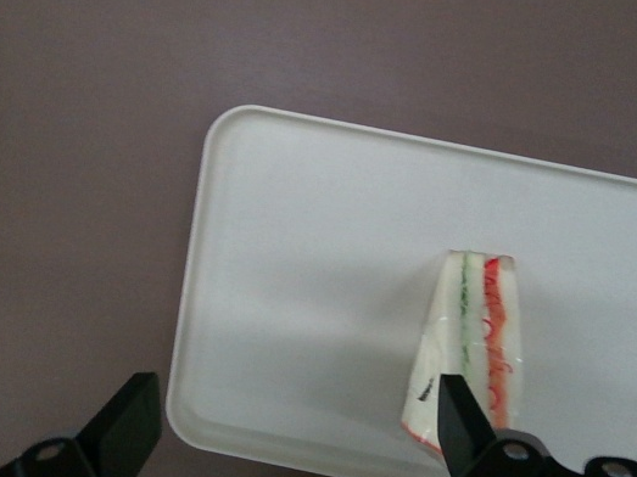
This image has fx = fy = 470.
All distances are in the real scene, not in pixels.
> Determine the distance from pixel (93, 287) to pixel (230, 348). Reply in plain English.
11.7 centimetres or so.
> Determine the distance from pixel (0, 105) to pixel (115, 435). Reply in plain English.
33.5 centimetres or so.
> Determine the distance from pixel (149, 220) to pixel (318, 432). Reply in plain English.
20.8 centimetres or so.
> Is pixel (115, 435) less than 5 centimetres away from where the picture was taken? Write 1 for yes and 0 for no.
0
